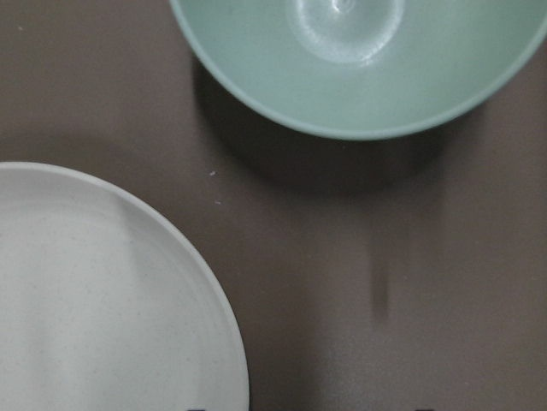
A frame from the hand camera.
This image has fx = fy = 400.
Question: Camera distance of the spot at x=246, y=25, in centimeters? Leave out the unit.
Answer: 16.5

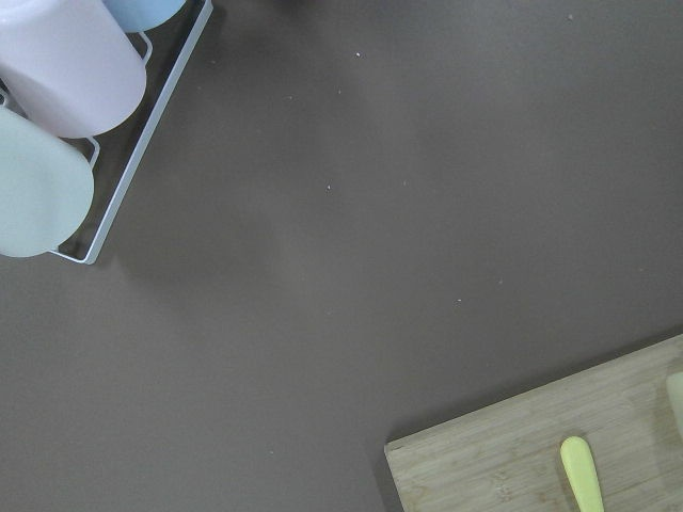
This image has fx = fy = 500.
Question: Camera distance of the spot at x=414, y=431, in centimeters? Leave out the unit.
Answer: 37.0

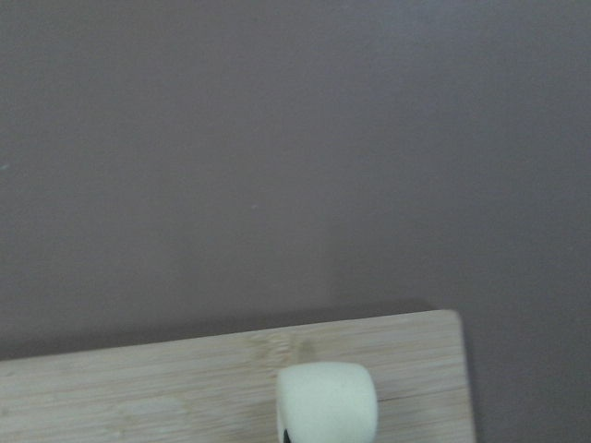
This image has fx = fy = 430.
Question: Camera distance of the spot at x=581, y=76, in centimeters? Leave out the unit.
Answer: 24.8

